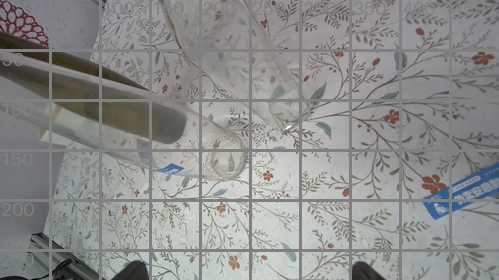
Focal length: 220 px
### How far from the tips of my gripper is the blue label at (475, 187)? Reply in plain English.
23.8 cm.

